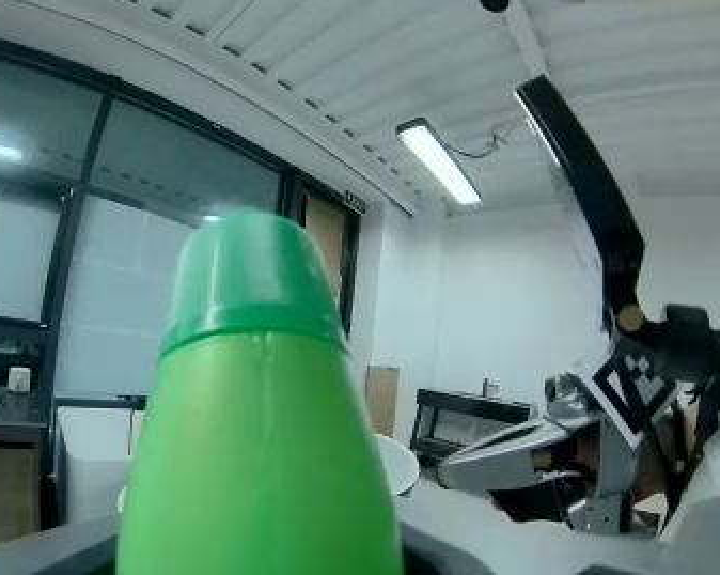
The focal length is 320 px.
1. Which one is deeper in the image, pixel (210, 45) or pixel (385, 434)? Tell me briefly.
Of pixel (385, 434) and pixel (210, 45), the more distant from the viewpoint is pixel (385, 434).
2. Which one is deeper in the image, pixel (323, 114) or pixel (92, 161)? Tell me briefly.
Of pixel (92, 161) and pixel (323, 114), the more distant from the viewpoint is pixel (323, 114).
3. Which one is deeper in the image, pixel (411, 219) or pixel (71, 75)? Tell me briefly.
Of pixel (71, 75) and pixel (411, 219), the more distant from the viewpoint is pixel (411, 219).
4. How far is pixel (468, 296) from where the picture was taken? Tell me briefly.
In camera coordinates, pixel (468, 296) has a depth of 3.43 m.
